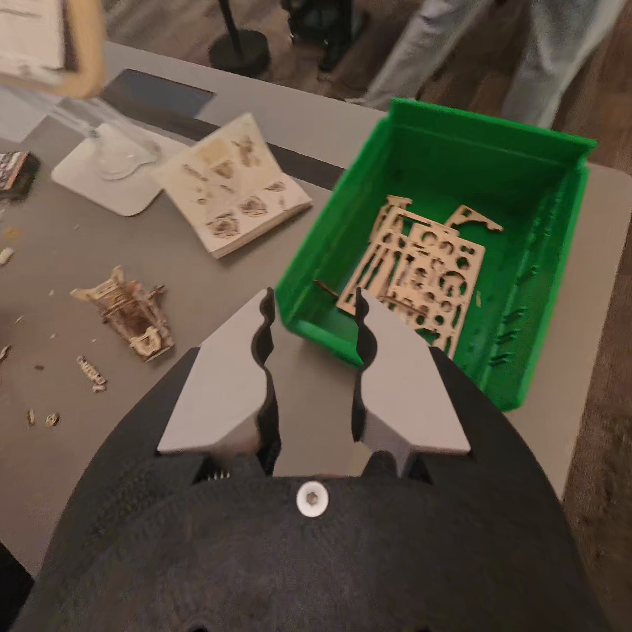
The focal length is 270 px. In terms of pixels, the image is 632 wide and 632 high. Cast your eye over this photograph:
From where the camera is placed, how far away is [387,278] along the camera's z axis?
1.103ft

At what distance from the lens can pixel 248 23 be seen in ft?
5.942

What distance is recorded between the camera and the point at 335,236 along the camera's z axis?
12.01 inches

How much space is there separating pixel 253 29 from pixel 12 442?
2.544 metres

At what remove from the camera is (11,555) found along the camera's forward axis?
30.7 cm

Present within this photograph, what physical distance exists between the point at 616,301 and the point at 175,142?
57.35 inches

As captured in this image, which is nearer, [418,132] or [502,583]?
[502,583]

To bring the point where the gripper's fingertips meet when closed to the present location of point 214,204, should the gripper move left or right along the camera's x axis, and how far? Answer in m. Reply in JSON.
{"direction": "left", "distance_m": 0.156}

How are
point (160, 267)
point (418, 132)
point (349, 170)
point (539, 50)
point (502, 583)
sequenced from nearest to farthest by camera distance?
point (502, 583), point (349, 170), point (418, 132), point (160, 267), point (539, 50)

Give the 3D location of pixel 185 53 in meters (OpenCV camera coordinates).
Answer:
(-0.858, -1.727, 1.747)

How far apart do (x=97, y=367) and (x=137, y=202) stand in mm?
268

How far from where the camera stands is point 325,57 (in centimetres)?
153.9

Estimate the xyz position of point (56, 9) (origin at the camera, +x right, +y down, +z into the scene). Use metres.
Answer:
(-0.246, -0.290, 0.251)

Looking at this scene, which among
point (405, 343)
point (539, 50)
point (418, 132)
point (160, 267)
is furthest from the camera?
point (539, 50)

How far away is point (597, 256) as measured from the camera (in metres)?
0.325

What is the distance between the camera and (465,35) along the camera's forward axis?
5.043 feet

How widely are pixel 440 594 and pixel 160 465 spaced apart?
0.056 meters

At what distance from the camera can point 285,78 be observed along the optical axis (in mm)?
1569

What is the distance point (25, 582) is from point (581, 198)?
0.726 meters

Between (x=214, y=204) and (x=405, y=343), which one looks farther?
(x=214, y=204)

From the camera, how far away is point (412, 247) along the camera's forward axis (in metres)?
0.334

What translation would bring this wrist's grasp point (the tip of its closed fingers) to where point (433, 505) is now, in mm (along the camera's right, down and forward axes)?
(21, 50, -104)

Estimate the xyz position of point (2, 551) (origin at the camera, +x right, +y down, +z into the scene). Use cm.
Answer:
(-35.9, 27.0, 30.4)

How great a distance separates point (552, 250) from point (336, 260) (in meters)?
0.208

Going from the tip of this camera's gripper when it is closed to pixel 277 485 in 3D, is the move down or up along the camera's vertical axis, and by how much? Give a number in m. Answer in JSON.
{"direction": "down", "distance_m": 0.048}

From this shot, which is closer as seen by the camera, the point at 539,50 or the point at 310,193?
the point at 310,193

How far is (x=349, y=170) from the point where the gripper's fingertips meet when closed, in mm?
192
